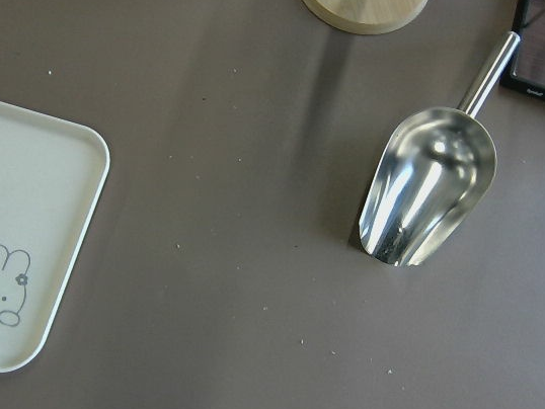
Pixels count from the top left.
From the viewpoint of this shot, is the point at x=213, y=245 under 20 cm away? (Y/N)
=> N.
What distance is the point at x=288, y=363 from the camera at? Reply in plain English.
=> The scene depth at the point at x=288, y=363 is 40.5 cm.
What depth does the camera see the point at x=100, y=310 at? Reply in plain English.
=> The estimated depth of the point at x=100, y=310 from the camera is 40.1 cm.
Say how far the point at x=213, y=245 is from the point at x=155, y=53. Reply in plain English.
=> Between the point at x=213, y=245 and the point at x=155, y=53, the distance is 20.2 cm.
